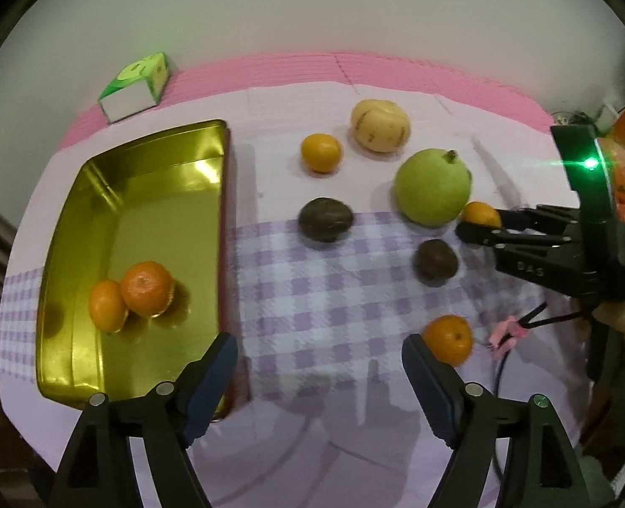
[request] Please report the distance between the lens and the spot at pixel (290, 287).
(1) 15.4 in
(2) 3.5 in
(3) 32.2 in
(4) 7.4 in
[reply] 4
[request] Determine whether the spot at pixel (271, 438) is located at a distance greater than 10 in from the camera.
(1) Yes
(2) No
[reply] 2
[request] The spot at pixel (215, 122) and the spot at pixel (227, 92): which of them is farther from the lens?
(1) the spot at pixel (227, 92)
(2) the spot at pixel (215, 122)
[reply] 1
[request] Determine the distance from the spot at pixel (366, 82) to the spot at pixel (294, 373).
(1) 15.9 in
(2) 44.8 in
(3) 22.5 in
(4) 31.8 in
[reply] 1
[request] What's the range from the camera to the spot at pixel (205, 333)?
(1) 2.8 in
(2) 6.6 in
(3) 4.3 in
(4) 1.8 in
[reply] 2
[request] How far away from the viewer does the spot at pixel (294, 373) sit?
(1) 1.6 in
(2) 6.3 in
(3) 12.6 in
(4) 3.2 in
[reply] 2
